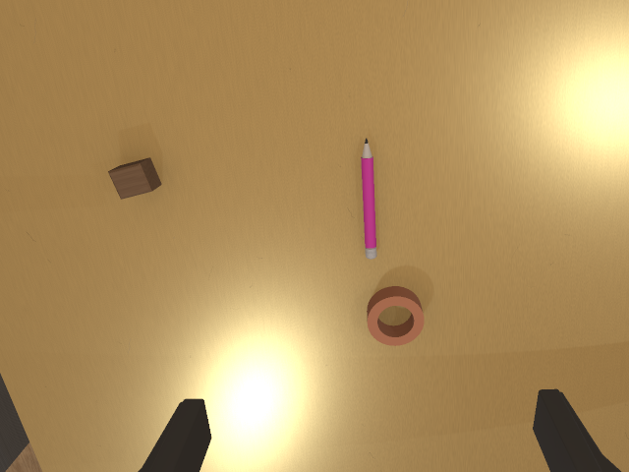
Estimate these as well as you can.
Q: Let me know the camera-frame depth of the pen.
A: 387 millimetres.
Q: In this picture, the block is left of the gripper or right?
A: Left.
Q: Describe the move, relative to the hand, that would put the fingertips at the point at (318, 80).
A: 36 millimetres left; 78 millimetres up; 259 millimetres forward.
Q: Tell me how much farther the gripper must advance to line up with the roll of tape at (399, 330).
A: 241 millimetres.
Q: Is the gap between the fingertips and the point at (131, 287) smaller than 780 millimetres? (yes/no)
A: Yes.
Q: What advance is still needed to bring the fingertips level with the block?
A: 231 millimetres.
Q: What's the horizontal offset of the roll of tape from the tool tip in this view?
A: 28 millimetres right.
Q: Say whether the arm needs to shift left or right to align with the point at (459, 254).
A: Right.
